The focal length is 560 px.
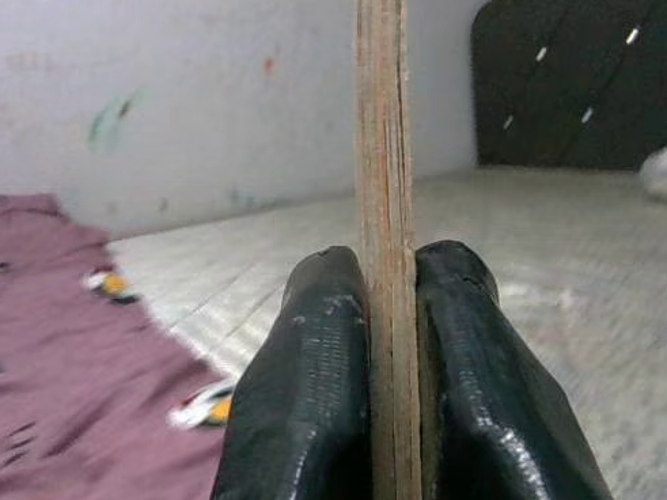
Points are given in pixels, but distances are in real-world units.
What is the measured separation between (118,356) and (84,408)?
0.338 feet

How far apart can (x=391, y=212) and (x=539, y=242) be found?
0.861 metres

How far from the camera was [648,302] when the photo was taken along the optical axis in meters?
0.597

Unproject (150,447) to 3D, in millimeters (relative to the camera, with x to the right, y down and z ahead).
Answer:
(-130, 140, 398)

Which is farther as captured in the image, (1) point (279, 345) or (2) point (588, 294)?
(2) point (588, 294)

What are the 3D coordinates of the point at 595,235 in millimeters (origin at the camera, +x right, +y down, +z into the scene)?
(418, -23, 877)

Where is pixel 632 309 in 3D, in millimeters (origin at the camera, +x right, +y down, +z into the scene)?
(319, 63, 587)

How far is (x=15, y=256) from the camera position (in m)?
1.005

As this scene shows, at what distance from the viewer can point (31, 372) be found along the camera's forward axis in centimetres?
55.8

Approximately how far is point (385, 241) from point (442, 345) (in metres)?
0.019

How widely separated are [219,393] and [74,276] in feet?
1.552

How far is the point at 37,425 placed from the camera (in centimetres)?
44.2

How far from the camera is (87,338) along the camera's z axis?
63.1cm

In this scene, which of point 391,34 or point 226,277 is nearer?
point 391,34

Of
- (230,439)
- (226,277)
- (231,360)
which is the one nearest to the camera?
(230,439)

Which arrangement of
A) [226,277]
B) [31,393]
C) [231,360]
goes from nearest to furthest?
[31,393], [231,360], [226,277]

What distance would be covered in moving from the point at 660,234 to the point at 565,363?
47.7cm

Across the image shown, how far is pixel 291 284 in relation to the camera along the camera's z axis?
82mm

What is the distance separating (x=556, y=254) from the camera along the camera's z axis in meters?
0.803

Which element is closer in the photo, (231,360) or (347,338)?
(347,338)

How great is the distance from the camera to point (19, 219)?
1117 millimetres

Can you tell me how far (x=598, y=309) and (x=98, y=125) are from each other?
3.712 feet

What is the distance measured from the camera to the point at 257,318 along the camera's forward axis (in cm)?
69.6
